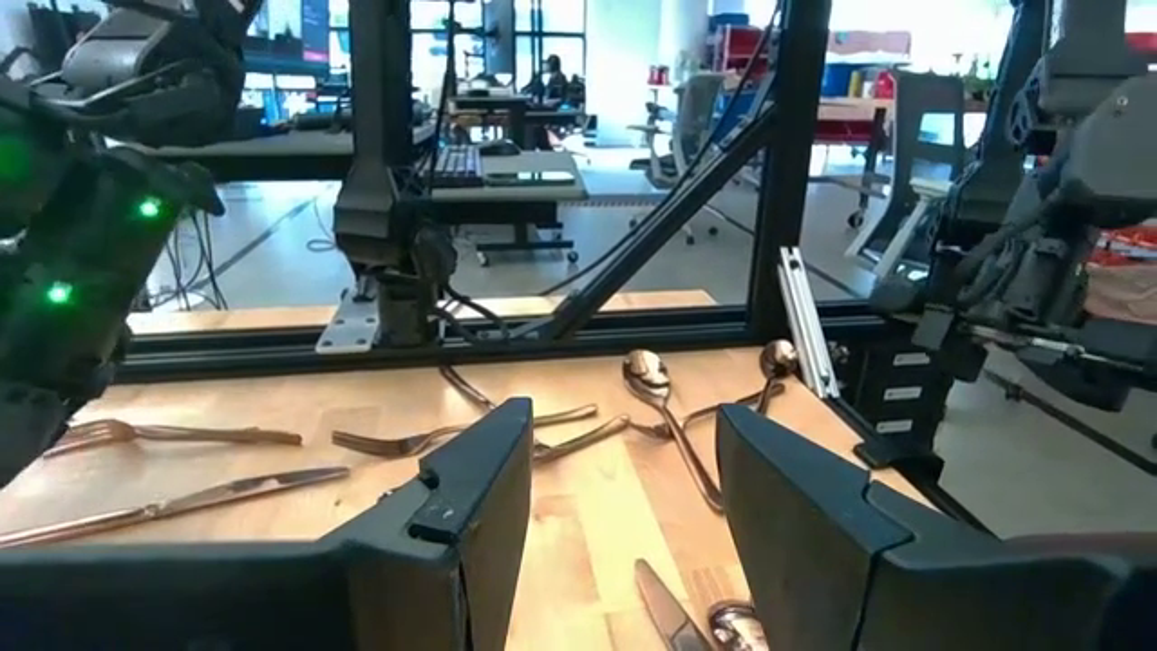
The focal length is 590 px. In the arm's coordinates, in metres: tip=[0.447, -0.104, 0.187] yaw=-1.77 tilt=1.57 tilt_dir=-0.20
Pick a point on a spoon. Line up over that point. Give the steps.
Spoon: pixel (644, 371)
Spot straight below the gripper: below the picture
Offset right in the picture ≈ 0.040 m
Offset up in the picture ≈ 0.375 m
Picture right, in the arm's axes = (cos(yaw), sin(yaw)) = (cos(-1.77), sin(-1.77)) = (-0.198, -0.980)
Picture up, in the arm's axes = (-sin(yaw), cos(yaw)) = (0.980, -0.198)
Move = offset right × picture right + offset up × picture up = 0.040 × (-0.198, -0.980) + 0.375 × (0.980, -0.198) = (0.360, -0.113) m
New position = tip + move = (0.447, -0.104) + (0.360, -0.113) = (0.807, -0.217) m
Length of the move = √(0.360² + (-0.113)²) = 0.377 m
Lined up before the move (within 0.02 m)? 0.377 ≥ 0.02, so no
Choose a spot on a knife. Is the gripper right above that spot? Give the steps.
Knife: pixel (279, 481)
Spot straight below the gripper: below the picture
Offset right in the picture ≈ -0.218 m
Offset up in the picture ≈ 0.234 m
Picture right, in the arm's axes = (cos(yaw), sin(yaw)) = (cos(-1.77), sin(-1.77)) = (-0.198, -0.980)
Picture up, in the arm's axes = (-sin(yaw), cos(yaw)) = (0.980, -0.198)
Move = offset right × picture right + offset up × picture up = -0.218 × (-0.198, -0.980) + 0.234 × (0.980, -0.198) = (0.272, 0.167) m
New position = tip + move = (0.447, -0.104) + (0.272, 0.167) = (0.719, 0.063) m
Length of the move = √(0.272² + 0.167²) = 0.319 m
Lined up (within 0.02 m)? 0.319 ≥ 0.02, so no
